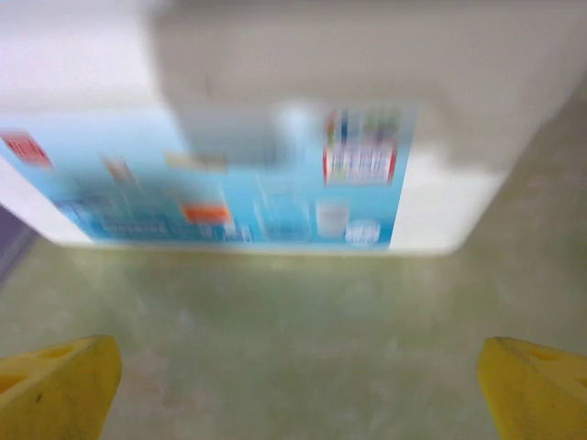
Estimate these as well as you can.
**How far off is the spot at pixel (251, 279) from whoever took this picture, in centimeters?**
21.7 cm.

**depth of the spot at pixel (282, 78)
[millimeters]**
115 mm.

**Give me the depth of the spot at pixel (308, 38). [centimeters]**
10.1 cm.

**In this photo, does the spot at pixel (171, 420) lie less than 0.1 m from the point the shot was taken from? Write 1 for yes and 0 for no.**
0

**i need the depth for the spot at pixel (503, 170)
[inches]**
5.8 in.

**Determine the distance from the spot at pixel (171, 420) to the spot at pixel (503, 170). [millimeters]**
189 mm.

